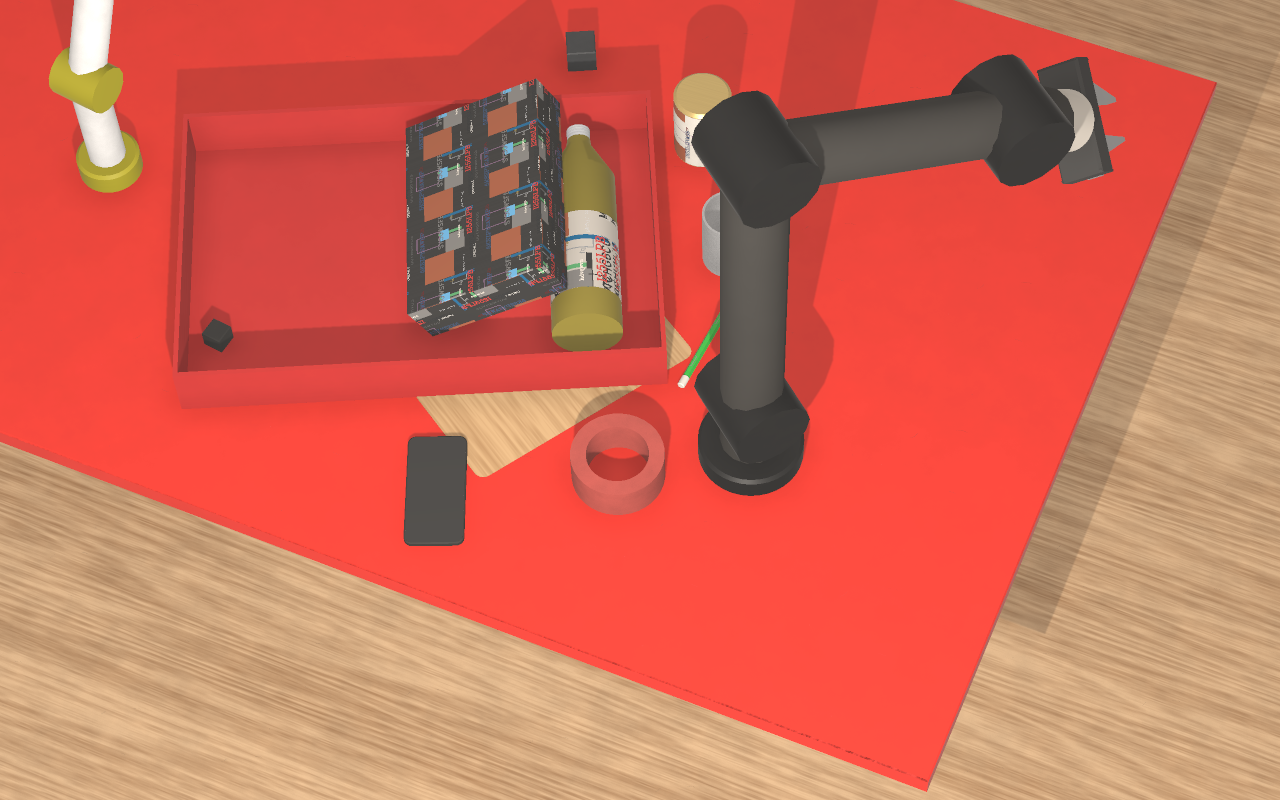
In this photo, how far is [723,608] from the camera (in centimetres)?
349.0

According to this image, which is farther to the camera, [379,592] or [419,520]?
[379,592]

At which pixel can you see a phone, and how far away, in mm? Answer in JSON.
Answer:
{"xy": [435, 491], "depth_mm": 3572}

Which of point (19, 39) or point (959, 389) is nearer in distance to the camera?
point (959, 389)

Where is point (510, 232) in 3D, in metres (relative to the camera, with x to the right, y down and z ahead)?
(-0.159, -0.205, 3.630)

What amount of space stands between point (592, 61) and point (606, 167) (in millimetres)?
222

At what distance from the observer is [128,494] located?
4305 millimetres

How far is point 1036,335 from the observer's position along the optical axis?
145.01 inches

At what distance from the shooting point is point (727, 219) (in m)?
3.154

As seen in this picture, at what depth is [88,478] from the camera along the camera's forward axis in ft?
14.176

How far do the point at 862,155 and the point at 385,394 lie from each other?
2.637 feet

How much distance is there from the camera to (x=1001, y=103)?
3.190m

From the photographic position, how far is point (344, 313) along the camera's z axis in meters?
3.719

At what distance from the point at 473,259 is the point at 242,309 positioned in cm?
31.3

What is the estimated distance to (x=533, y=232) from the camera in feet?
11.848

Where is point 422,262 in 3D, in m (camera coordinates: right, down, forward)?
(-0.270, -0.171, 3.681)

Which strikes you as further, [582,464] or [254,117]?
[254,117]

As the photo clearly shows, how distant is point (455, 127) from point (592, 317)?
0.336 metres
